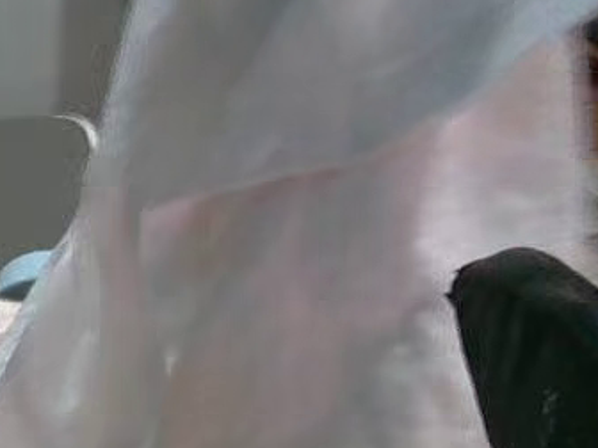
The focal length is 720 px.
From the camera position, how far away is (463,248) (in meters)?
0.115

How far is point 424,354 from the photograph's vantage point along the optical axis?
0.377 ft

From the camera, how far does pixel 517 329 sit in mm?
87

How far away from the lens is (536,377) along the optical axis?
0.083 meters

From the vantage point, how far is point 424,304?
0.373 ft

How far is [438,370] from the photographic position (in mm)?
115

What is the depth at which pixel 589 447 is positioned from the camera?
74 mm

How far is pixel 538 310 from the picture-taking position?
0.082m
